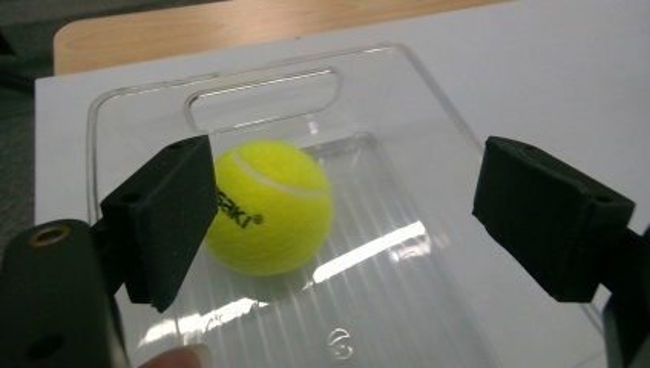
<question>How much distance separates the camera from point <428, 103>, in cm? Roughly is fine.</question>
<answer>26 cm</answer>
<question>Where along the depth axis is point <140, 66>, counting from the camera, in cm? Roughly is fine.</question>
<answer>26 cm</answer>
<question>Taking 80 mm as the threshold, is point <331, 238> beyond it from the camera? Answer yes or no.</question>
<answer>yes</answer>
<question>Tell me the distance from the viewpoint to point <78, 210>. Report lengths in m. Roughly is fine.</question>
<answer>0.19 m</answer>
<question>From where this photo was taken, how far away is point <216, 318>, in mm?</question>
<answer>166 mm</answer>
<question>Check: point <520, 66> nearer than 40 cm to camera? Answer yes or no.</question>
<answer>yes</answer>
